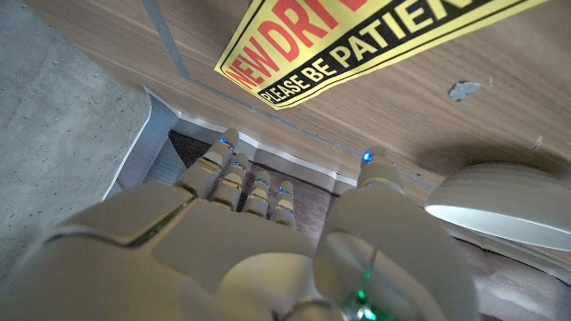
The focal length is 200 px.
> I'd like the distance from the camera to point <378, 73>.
163 millimetres
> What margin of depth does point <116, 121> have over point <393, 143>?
278 millimetres
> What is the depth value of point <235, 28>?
173 millimetres
